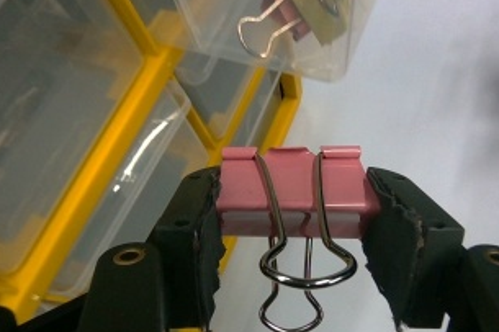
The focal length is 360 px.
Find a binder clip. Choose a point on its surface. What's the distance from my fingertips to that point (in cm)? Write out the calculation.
Where the fingertips would meet: pixel (290, 208), depth ≈ 11.4 cm
Binder clip: pixel (311, 8), depth ≈ 12.2 cm
Forward = object depth - fingertip depth = 12.2 - 11.4 = 0.8 cm
Right of the fingertips ≈ 0.8 cm
Down from the fingertips ≈ -6.8 cm
Total distance = √(forward² + right² + down²) = √(0.8² + 0.8² + (-6.8)²) = 6.9 cm
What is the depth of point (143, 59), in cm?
17.0
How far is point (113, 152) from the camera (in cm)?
16.2
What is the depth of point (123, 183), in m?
0.17
